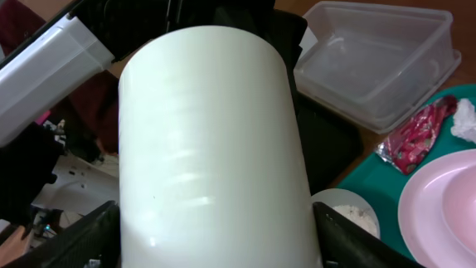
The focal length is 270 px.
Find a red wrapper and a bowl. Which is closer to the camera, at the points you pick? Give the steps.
Red wrapper: at (404, 148), depth ≈ 40.0 cm
Bowl: at (461, 197), depth ≈ 31.4 cm
Comparison: 31.4 < 40.0
Closer: bowl
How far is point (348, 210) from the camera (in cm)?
40.8
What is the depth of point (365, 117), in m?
0.462
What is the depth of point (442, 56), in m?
0.415
